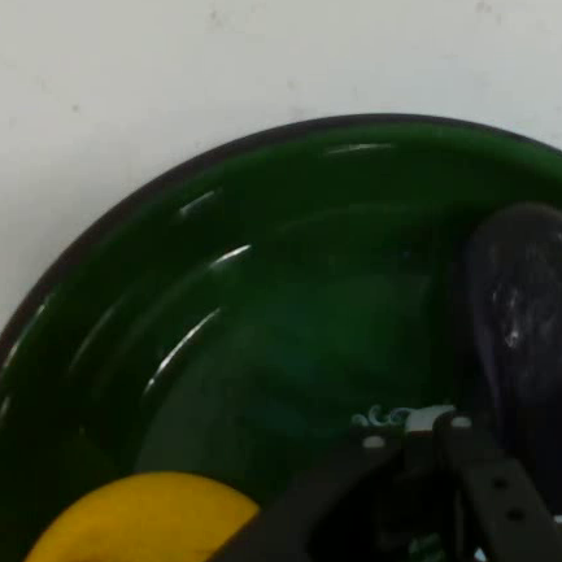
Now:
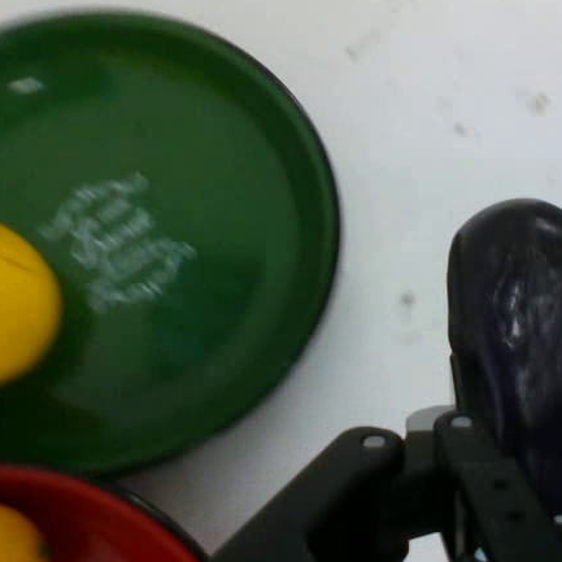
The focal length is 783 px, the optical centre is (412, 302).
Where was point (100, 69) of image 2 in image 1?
[415, 223]
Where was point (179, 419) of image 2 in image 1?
out of view
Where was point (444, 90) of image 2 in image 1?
out of view
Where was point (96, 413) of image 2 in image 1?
out of view
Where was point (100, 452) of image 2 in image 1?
out of view
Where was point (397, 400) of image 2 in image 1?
out of view
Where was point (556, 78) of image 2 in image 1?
out of view
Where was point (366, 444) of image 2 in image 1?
on the gripper
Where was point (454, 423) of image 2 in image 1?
on the gripper
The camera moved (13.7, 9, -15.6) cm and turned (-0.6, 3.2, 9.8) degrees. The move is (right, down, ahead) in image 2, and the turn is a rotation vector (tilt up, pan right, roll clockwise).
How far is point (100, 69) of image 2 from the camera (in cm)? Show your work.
In image 1: (415, 223)
Lens distortion: small
Without the rotation = (415, 223) rotated by (0.6, -3.2, -9.8) degrees = (357, 219)
Disparity in x = 357 - 100 = 257 px
Pixels from centre = 357 - 412 = -55 px
Depth = (focal length × move right - pixels from centre × move ahead) / disparity = (783 × 13.7 - (-55) × (-15.6)) / 257 = (10727.1 - 858) / 257 = 9869.1 / 257 = 38.4 cm
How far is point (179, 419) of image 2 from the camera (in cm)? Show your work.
In image 1: out of view, so can't triangulate
Estimated depth ≈ 36.4 cm
